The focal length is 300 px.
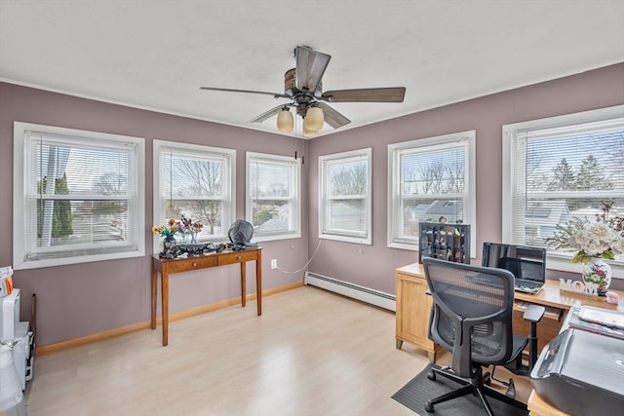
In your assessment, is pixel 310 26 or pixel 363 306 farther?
pixel 363 306

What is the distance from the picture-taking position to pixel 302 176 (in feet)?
15.5

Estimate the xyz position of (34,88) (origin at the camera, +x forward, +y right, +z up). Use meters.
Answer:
(2.62, -2.46, 1.07)

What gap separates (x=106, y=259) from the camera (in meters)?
2.99

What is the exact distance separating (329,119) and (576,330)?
2.01 meters

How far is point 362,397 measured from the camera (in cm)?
211

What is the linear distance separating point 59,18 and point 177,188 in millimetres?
2002

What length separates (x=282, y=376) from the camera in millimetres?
2352

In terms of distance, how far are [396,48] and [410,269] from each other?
6.15ft

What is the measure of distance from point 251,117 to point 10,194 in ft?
7.77

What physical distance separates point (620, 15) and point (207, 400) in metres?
3.50

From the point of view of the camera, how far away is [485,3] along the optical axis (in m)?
1.56

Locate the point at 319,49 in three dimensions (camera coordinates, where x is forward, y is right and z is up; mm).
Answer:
(2014, 50, 1083)

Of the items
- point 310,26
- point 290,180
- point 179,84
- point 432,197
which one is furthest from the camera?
point 290,180

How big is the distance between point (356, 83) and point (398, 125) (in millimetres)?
1227

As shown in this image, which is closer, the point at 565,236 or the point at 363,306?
the point at 565,236

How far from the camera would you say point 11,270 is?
235cm

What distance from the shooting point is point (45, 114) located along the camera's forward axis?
8.77 ft

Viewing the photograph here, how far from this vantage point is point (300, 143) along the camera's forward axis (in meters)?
4.67

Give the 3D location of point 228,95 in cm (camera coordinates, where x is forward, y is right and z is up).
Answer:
(289, -81, 110)

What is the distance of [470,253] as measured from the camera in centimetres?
285

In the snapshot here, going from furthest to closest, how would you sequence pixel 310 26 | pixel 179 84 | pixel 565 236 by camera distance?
pixel 179 84 → pixel 565 236 → pixel 310 26

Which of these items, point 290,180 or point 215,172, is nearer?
point 215,172
